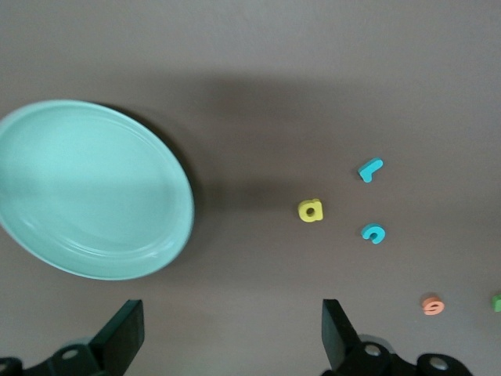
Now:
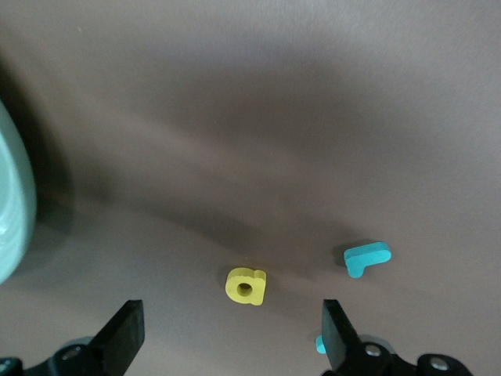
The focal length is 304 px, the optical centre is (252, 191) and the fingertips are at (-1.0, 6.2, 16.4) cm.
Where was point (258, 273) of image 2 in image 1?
[315, 200]
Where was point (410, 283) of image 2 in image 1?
[400, 175]
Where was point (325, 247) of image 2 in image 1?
[346, 171]
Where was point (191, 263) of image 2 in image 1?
[276, 207]
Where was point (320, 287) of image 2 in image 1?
[352, 195]
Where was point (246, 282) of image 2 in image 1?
[310, 206]
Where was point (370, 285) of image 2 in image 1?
[378, 182]
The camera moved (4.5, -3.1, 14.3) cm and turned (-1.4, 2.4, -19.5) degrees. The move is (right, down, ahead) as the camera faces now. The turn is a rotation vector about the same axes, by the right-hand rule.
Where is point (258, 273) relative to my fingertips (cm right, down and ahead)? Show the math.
Match in image 1: (315, 200)
Lens distortion: small
Without the rotation = (315, 200) rotated by (1.4, -2.4, 19.5) degrees = (297, 211)
Shift in y = 211 - 273 = -62 px
Pixels from centre = 211 - 191 = 20 px
Depth = (focal length * move down - pixels from centre * move ahead) / shift = (304 * (-3.1) - 20 * 14.3) / (-62) = (-942.4 - 286) / (-62) = -1228.4 / (-62) = 19.8 cm
Right of the camera = (x - centre x) * depth / focal length = (258 - 252) * 19.8 / 304 = 0.4 cm
Down from the camera = (y - centre y) * depth / focal length = (273 - 191) * 19.8 / 304 = 5.3 cm
Offset = (right, down, depth) - fingertips = (0.4, 5.3, 19.8) - (-1.0, 6.2, 16.4) = (1.4, -0.9, 3.4) cm
Between the fingers? no
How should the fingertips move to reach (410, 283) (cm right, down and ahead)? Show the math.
Match in image 1: (400, 175)
Lens distortion: small
Without the rotation = (400, 175) rotated by (1.4, -2.4, 19.5) degrees = (383, 215)
Shift in y = 215 - 283 = -68 px
Pixels from centre = 215 - 191 = 24 px
Depth = (focal length * move down - pixels from centre * move ahead) / shift = (304 * (-3.1) - 24 * 14.3) / (-68) = (-942.4 - 343.2) / (-68) = -1285.6 / (-68) = 18.9 cm
Right of the camera = (x - centre x) * depth / focal length = (410 - 252) * 18.9 / 304 = 9.8 cm
Down from the camera = (y - centre y) * depth / focal length = (283 - 191) * 18.9 / 304 = 5.7 cm
Offset = (right, down, depth) - fingertips = (9.8, 5.7, 18.9) - (-1.0, 6.2, 16.4) = (10.8, -0.5, 2.5) cm
Between the fingers? no
